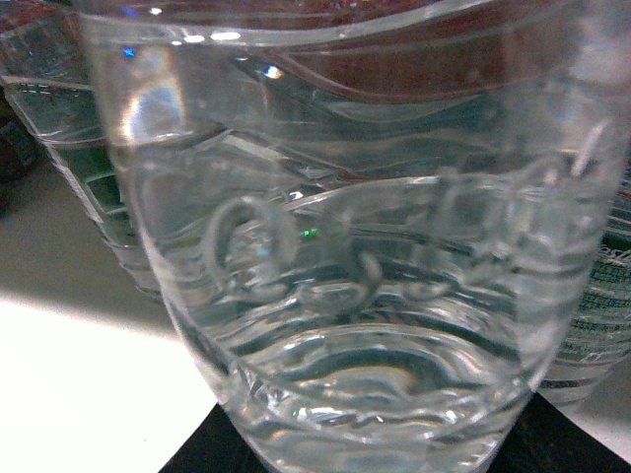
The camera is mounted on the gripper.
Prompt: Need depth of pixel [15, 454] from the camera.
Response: 190 millimeters

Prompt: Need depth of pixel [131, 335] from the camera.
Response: 232 millimeters

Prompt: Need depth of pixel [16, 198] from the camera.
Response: 337 millimeters

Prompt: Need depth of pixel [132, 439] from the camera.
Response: 190 millimeters

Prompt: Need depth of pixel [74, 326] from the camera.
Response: 241 millimeters

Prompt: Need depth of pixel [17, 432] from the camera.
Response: 198 millimeters

